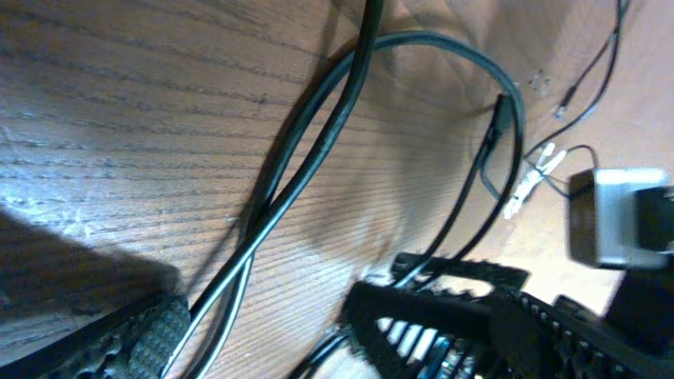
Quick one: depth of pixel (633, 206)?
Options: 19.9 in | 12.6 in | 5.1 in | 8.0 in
5.1 in
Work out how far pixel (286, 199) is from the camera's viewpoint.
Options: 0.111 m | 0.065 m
0.111 m
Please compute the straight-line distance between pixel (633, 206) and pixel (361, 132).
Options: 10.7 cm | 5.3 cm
10.7 cm
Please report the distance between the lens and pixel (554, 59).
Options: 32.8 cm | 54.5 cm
32.8 cm
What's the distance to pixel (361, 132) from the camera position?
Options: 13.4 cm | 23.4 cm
13.4 cm
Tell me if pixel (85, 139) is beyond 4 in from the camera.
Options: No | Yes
No
